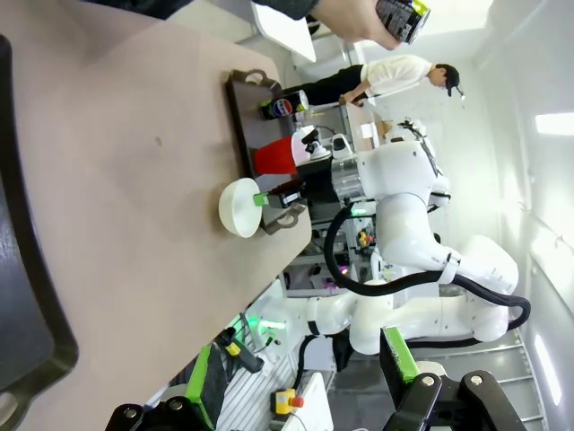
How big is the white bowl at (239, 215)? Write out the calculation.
Real size ≈ 10.8 cm
Opposite edges: (240, 179), (240, 236)
Size in pixels = 236 - 179 = 57 px
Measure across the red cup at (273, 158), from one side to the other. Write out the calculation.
Real size ≈ 7.2 cm
Opposite edges: (271, 142), (276, 174)
Size in pixels = √((276 - 271)² + (174 - 142)²) = 32 px
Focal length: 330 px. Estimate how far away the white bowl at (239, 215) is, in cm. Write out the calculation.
Depth = focal length × real size / size in pixels = 330 × 10.8 / 57 = 62.5 cm
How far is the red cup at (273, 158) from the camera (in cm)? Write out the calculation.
Depth = focal length × real size / size in pixels = 330 × 7.2 / 32 = 74.2 cm
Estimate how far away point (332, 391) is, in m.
3.248
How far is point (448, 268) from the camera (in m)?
0.514
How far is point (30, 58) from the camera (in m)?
0.269
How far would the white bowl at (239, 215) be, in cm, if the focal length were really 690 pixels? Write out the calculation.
Depth = focal length × real size / size in pixels = 690 × 10.8 / 57 = 130.7 cm
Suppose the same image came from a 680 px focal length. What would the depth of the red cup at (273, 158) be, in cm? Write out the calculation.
Depth = focal length × real size / size in pixels = 680 × 7.2 / 32 = 153.0 cm
